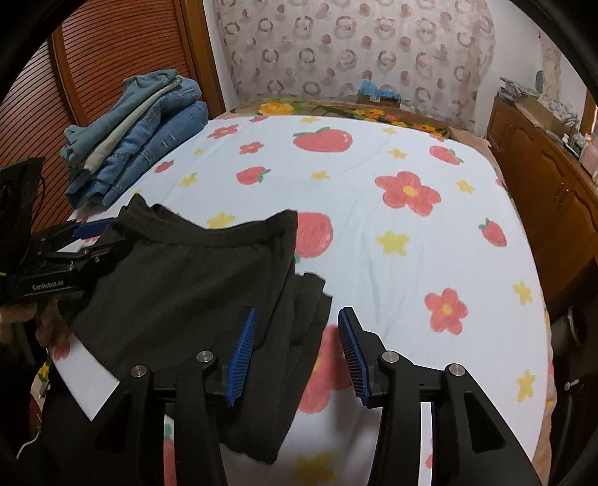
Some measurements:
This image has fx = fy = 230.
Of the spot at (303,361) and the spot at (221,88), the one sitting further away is the spot at (221,88).
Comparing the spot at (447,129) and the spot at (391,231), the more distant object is the spot at (447,129).
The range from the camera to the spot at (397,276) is fifteen centimetres.
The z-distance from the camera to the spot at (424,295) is fourteen centimetres.
